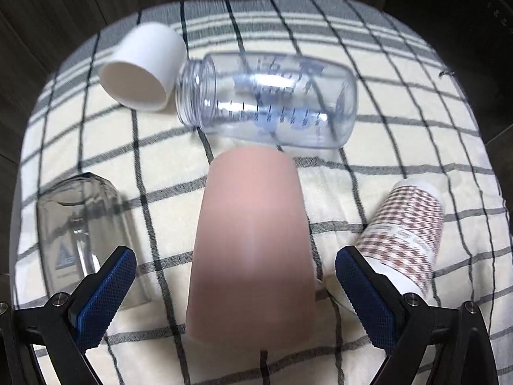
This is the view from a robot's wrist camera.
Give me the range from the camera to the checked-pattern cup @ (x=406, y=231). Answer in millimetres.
~119 mm.
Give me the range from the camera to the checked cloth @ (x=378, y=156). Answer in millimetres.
~196 mm.
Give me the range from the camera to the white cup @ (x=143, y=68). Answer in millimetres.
~162 mm.
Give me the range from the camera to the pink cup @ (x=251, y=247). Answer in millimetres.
~114 mm.
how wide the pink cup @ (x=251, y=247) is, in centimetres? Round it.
~6 cm.
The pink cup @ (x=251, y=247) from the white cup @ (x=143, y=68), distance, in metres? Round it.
~0.15 m.
